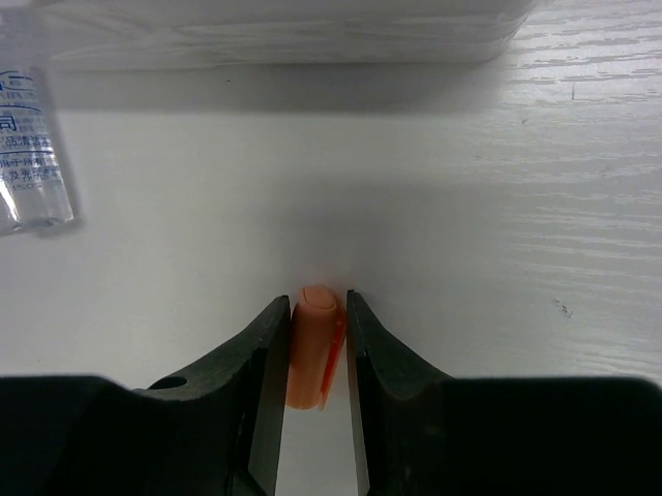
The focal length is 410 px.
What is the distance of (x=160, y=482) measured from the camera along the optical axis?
0.139 ft

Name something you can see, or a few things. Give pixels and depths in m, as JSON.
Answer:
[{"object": "table", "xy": [538, 207], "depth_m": 0.128}]

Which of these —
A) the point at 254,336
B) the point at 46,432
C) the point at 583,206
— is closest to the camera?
the point at 46,432

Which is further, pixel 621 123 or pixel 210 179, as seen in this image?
pixel 210 179

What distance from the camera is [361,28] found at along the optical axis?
0.118 m

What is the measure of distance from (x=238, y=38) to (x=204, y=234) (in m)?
0.075

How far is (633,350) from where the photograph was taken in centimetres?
12.8

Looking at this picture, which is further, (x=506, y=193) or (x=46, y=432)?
(x=506, y=193)

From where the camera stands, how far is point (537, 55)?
11.9cm

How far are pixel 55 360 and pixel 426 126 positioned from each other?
0.215 m

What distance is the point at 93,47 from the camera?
150mm

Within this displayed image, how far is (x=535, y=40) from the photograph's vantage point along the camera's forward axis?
0.389 feet

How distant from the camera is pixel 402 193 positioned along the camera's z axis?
14.0 centimetres

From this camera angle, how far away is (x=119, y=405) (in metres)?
0.035

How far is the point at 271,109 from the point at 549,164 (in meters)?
0.095

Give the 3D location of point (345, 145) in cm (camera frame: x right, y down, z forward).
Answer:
(0.4, -3.7, 14.2)

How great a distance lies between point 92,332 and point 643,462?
0.220 m

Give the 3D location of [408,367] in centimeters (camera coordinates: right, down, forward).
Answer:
(1.5, 2.3, 8.1)
